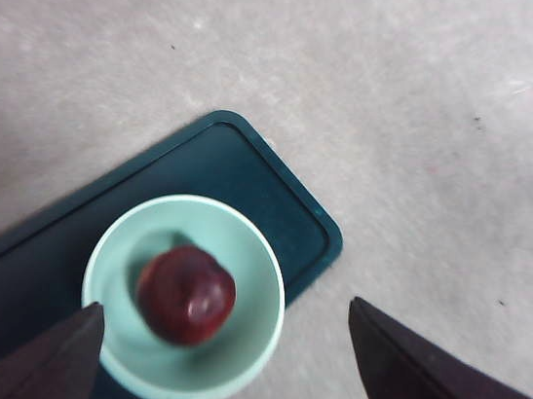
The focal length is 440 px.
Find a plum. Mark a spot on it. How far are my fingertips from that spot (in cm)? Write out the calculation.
Where the fingertips would meet: pixel (232, 312), depth ≈ 12.3 cm
Plum: pixel (187, 296), depth ≈ 26.1 cm
Ahead = object depth − fingertip depth = 26.1 − 12.3 = 13.8 cm
Right of the fingertips ≈ -2.5 cm
Down from the fingertips ≈ 2.4 cm
Total distance = √(ahead² + right² + down²) = √(13.8² + (-2.5)² + 2.4²) = 14.2 cm
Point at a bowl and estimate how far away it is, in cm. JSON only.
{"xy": [252, 254], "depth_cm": 30.1}
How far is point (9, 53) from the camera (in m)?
0.36
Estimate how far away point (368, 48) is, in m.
0.47
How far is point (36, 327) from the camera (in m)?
0.28
